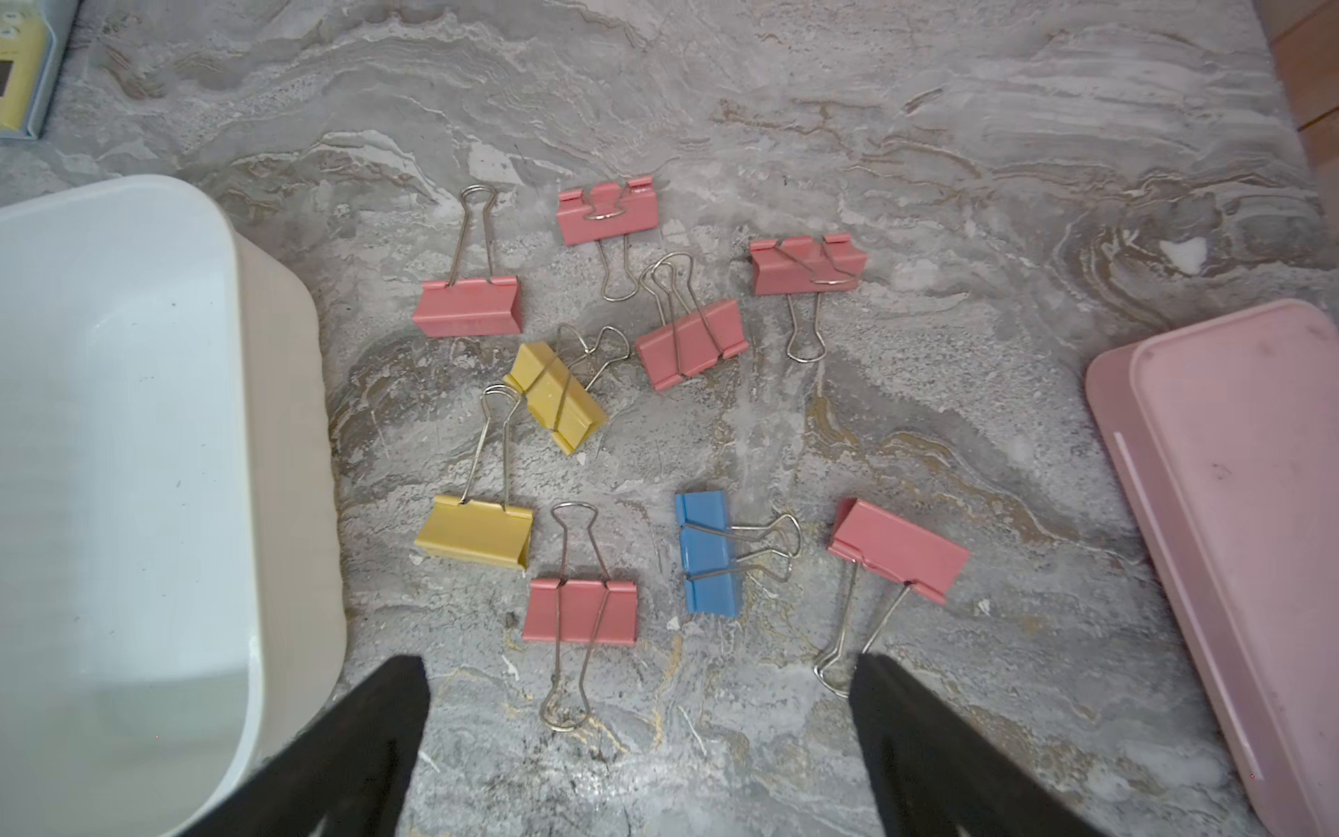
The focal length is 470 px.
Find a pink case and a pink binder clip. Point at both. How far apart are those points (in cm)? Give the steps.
Pink case: pixel (1197, 446), depth ~ 19.4 cm
Pink binder clip: pixel (462, 306), depth ~ 23.5 cm
Gap across the image ~ 32.7 cm
Depth gap = 23.5 - 19.4 = 4.1 cm
Total distance = sqrt(gap across the image**2 + depth gap**2) = sqrt(32.7**2 + 4.1**2) = 33.0 cm
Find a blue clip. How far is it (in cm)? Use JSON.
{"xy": [713, 594], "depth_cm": 21.1}
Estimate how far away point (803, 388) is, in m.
0.24
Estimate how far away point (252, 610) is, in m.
0.17
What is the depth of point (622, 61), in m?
0.27
